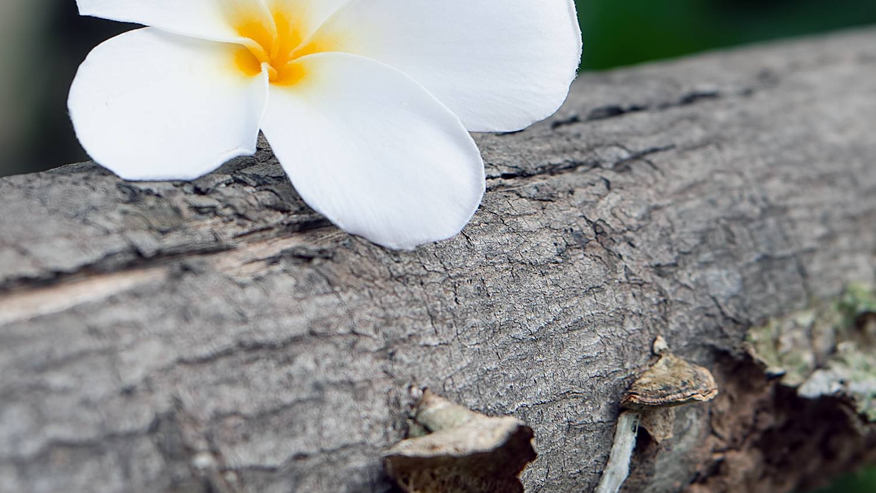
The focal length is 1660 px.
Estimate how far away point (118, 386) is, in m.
0.180
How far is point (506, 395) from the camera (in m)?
0.199
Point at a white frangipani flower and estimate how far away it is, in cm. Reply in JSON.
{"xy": [305, 19], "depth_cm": 21.2}
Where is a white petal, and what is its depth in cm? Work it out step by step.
Position in the image: (472, 35)
Edge pixels: (338, 11), (579, 53)
Span in the image = √((579 − 338)² + (53 − 11)²) = 245 px
Actual span ≈ 3.0 cm
Distance = focal length × actual span / span in the image = 1660 × 3.0 / 245 = 20.3 cm
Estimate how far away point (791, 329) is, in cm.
22.8
